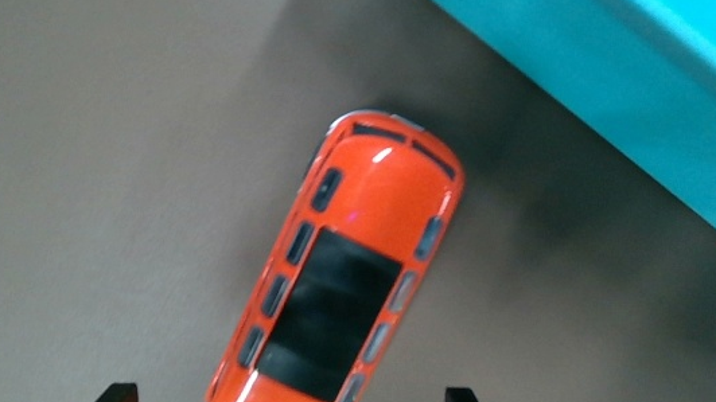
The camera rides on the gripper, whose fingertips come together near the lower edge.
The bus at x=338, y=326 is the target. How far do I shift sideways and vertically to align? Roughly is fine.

13 millimetres right, 24 millimetres up

